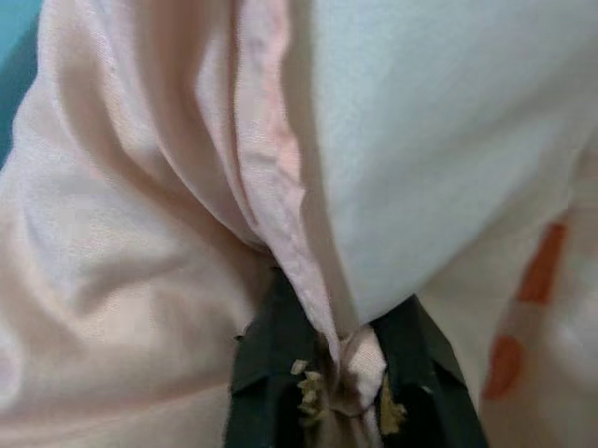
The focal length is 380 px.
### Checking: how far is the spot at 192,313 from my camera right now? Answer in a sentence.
The spot at 192,313 has a depth from the camera of 89 mm.

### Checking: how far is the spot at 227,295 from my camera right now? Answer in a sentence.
The spot at 227,295 has a depth from the camera of 91 mm.

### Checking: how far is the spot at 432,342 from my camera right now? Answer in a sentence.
The spot at 432,342 has a depth from the camera of 68 mm.

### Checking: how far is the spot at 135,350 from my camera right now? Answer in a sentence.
The spot at 135,350 has a depth from the camera of 86 mm.

